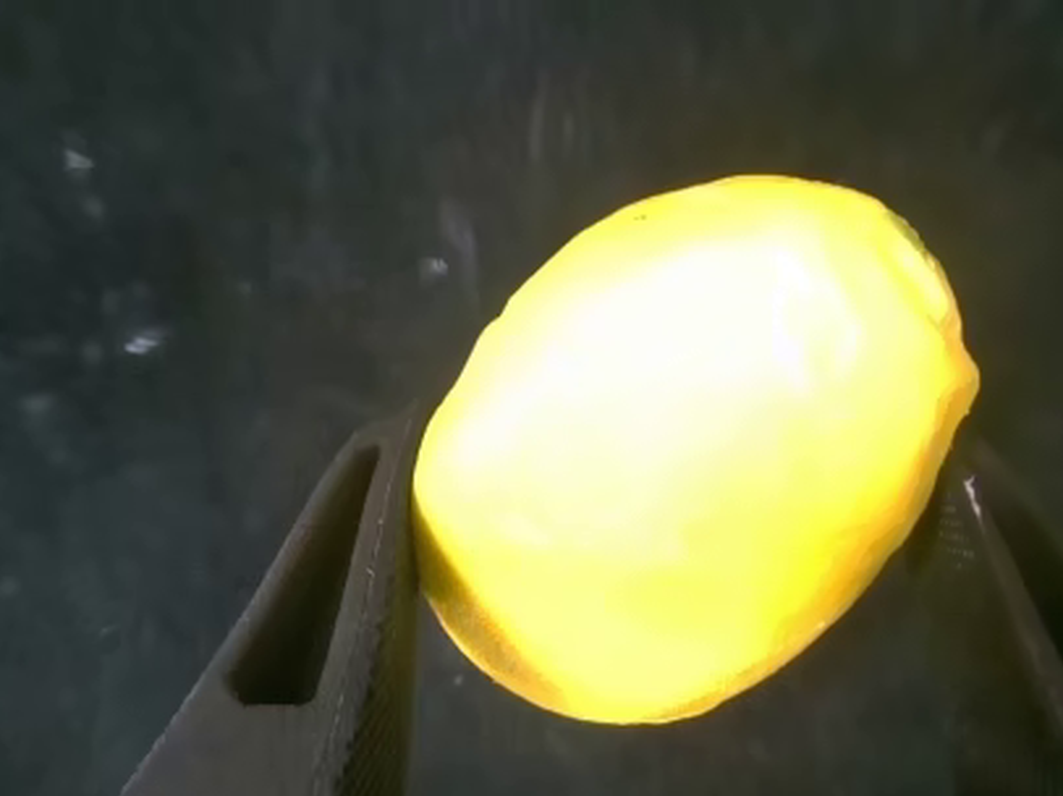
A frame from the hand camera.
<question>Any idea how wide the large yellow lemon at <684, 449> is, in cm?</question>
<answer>Looks like 7.9 centimeters.</answer>
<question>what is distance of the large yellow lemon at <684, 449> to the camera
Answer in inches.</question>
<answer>Maybe 3.9 inches.</answer>
